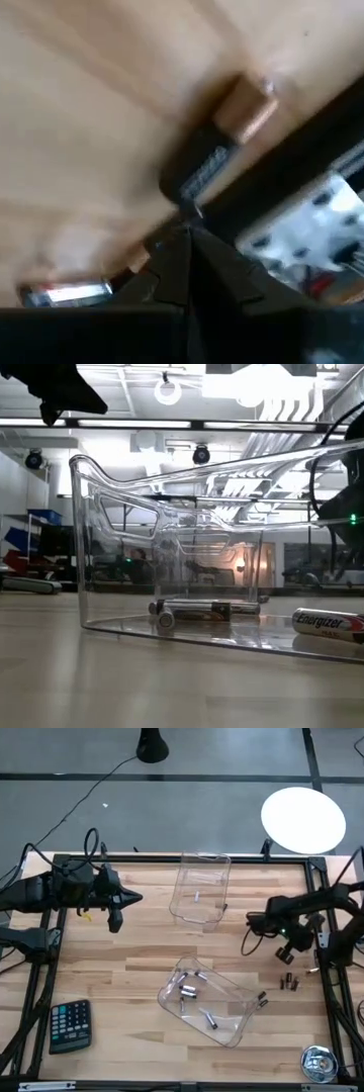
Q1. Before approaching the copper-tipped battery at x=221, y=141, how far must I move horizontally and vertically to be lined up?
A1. 1.0 cm to the right; 2.9 cm up

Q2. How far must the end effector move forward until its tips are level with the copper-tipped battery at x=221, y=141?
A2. 1.8 cm

